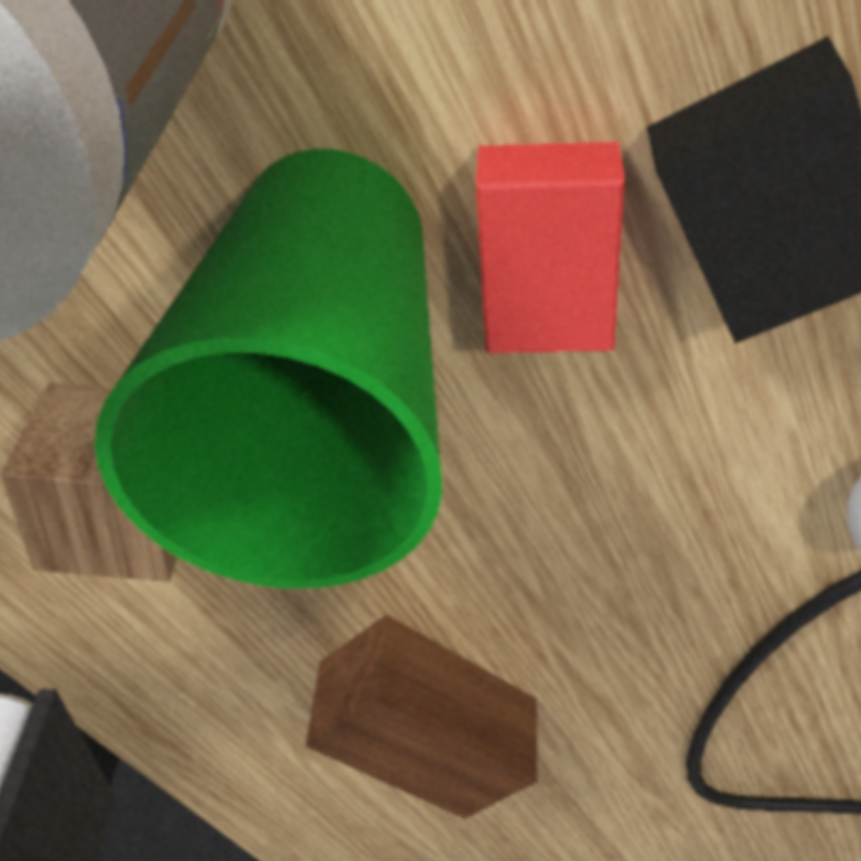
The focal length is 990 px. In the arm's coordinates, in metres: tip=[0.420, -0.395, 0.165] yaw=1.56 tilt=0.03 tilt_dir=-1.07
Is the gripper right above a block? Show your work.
Block: pixel (550, 244)
Spot straight below the gripper: (510, 104)
Gap right in the image ≈ 0.009 m
Gap up in the image ≈ -0.024 m
Image right, in the arm's axes = (cos(yaw), sin(yaw)) = (cos(1.56), sin(1.56)) = (0.011, 1.000)
Image up, in the arm's axes = (-sin(yaw), cos(yaw)) = (-1.000, 0.011)
Move = gap right × image right + gap up × image up = 0.009 × (0.011, 1.000) + (-0.024) × (-1.000, 0.011) = (0.024, 0.009) m
Goal = tip + move = (0.420, -0.395) + (0.024, 0.009) = (0.444, -0.386) m
Length of the move = √(0.024² + 0.009²) = 0.026 m
Lined up (within 0.02 m)? 0.026 ≥ 0.02, so no
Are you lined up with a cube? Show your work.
Cube: pixel (73, 494)
Spot straight below the gripper: (510, 104)
Gap right in the image ≈ -0.118 m
Gap up in the image ≈ -0.088 m
Image right, in the arm's axes = (cos(yaw), sin(yaw)) = (cos(1.56), sin(1.56)) = (0.011, 1.000)
Image up, in the arm's axes = (-sin(yaw), cos(yaw)) = (-1.000, 0.011)
Move = gap right × image right + gap up × image up = -0.118 × (0.011, 1.000) + (-0.088) × (-1.000, 0.011) = (0.087, -0.119) m
Goal = tip + move = (0.420, -0.395) + (0.087, -0.119) = (0.507, -0.514) m
Length of the move = √(0.087² + (-0.119)²) = 0.147 m
Lined up (within 0.02 m)? 0.147 ≥ 0.02, so no
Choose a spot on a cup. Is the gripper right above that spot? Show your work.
Cup: pixel (287, 428)
Spot straight below the gripper: (510, 104)
Gap right in the image ≈ -0.053 m
Gap up in the image ≈ -0.057 m
Image right, in the arm's axes = (cos(yaw), sin(yaw)) = (cos(1.56), sin(1.56)) = (0.011, 1.000)
Image up, in the arm's axes = (-sin(yaw), cos(yaw)) = (-1.000, 0.011)
Move = gap right × image right + gap up × image up = -0.053 × (0.011, 1.000) + (-0.057) × (-1.000, 0.011) = (0.056, -0.054) m
Goal = tip + move = (0.420, -0.395) + (0.056, -0.054) = (0.476, -0.449) m
Length of the move = √(0.056² + (-0.054)²) = 0.078 m
Lined up (within 0.02 m)? 0.078 ≥ 0.02, so no
